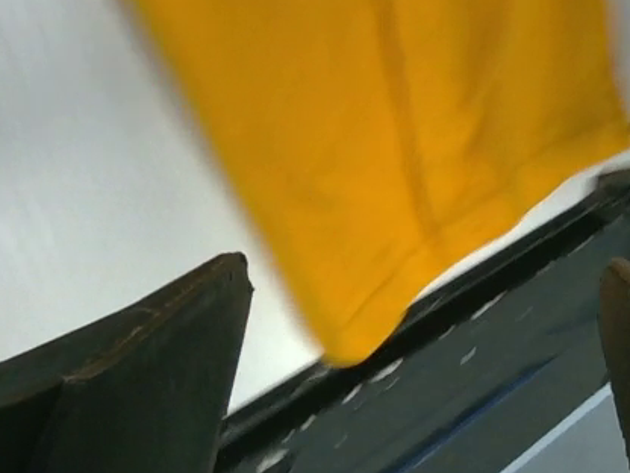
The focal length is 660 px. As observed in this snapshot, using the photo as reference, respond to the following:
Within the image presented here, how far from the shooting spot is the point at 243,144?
9.18 inches

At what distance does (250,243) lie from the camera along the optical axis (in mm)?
251

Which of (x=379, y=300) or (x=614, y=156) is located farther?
(x=614, y=156)

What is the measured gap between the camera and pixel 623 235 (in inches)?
14.50

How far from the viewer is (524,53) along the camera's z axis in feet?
0.915

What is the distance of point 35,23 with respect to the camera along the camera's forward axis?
0.192 m

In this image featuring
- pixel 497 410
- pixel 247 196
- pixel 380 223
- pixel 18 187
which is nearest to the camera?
pixel 18 187

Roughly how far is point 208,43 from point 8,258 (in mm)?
89

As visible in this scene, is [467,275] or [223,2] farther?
[467,275]

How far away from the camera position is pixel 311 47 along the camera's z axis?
23.2 cm

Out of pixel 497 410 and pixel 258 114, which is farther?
pixel 497 410

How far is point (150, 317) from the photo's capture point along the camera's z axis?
11.1 cm

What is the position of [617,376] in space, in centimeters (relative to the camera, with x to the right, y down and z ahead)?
(6.1, 2.9, 12.7)

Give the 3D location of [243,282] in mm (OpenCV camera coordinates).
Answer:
(-16, 10, 155)

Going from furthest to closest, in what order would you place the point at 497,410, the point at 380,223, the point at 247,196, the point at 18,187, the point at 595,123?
the point at 497,410 > the point at 595,123 > the point at 380,223 > the point at 247,196 > the point at 18,187

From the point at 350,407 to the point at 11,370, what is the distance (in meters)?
0.230

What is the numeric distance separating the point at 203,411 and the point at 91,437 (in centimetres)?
4.2

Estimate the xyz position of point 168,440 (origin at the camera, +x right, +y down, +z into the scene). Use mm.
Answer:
(-23, 33, 113)

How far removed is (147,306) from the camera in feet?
0.381

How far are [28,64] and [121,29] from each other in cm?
2.8

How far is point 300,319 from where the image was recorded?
10.82 inches

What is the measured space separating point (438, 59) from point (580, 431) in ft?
0.915

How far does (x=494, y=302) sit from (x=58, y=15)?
237mm
